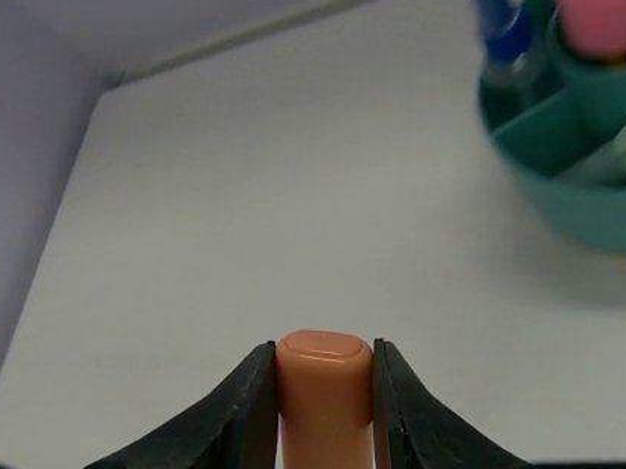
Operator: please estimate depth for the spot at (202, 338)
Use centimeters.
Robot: 48.6 centimeters
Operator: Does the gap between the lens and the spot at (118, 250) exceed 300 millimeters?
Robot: Yes
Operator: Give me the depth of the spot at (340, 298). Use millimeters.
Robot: 424 millimeters
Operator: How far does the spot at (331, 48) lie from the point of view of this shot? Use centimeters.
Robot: 56.1 centimeters
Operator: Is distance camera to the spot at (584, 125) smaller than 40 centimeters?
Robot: Yes
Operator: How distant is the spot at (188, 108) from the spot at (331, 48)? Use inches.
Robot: 7.2 inches
